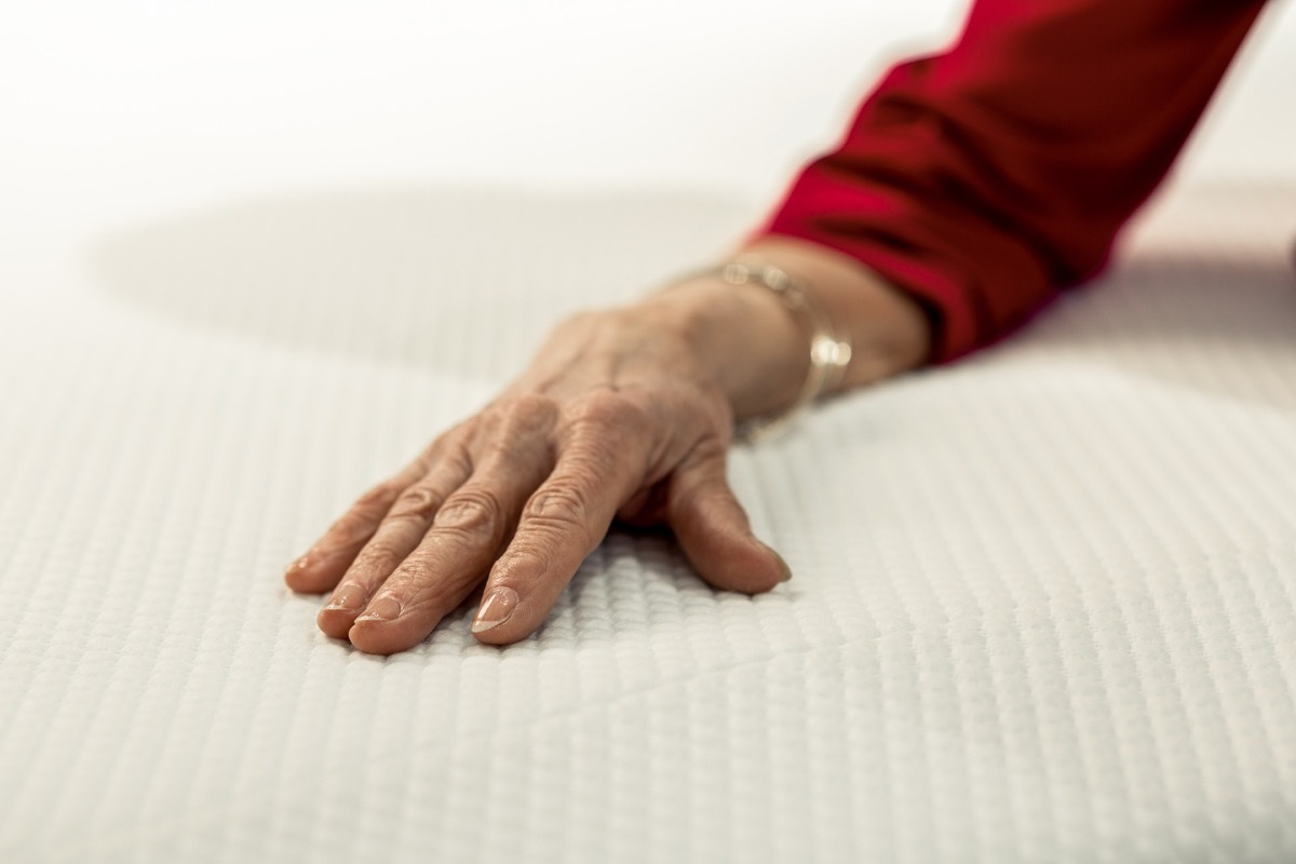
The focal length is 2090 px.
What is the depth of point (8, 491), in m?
0.611
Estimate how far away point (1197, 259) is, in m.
0.836
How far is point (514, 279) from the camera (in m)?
0.799
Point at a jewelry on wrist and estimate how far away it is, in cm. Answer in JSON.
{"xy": [815, 329], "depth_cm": 70.3}
